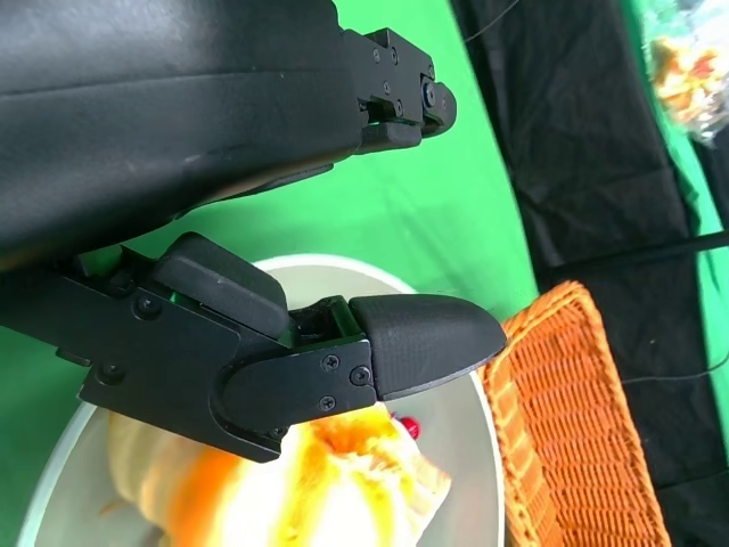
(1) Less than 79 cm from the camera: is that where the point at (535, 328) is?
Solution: yes
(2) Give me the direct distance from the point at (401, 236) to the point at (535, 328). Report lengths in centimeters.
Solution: ~15 cm
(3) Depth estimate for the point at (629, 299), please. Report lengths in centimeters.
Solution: Looks like 80 cm.
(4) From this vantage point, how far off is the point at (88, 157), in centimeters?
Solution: About 4 cm.
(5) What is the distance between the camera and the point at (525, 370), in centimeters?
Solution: Maybe 41 cm.
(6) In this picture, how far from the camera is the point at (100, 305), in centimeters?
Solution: It's about 6 cm away.
